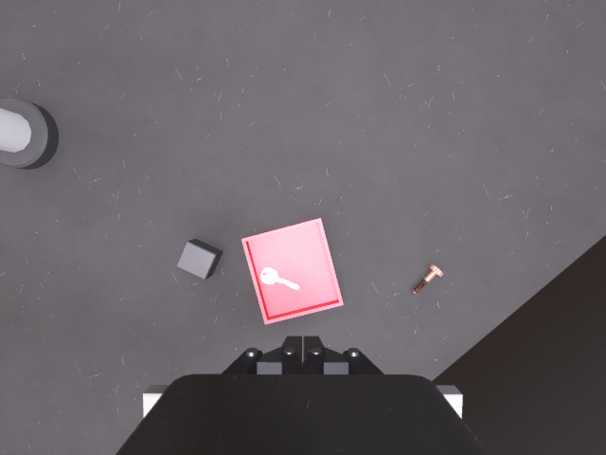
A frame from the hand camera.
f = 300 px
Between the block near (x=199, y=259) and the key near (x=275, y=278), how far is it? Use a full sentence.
The block near (x=199, y=259) lies at a distance from the key near (x=275, y=278) of about 10.0 cm.
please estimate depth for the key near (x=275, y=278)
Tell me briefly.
The key near (x=275, y=278) sits 40.4 cm from the camera.
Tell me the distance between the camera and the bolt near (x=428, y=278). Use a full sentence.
The bolt near (x=428, y=278) lies at roughly 39.1 cm from the camera.
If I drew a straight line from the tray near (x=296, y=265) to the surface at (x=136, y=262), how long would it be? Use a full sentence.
The tray near (x=296, y=265) and the surface at (x=136, y=262) sit about 22.0 cm from each other.
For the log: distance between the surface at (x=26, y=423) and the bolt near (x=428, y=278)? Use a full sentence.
The straight-line distance between the surface at (x=26, y=423) and the bolt near (x=428, y=278) is 60.3 cm.
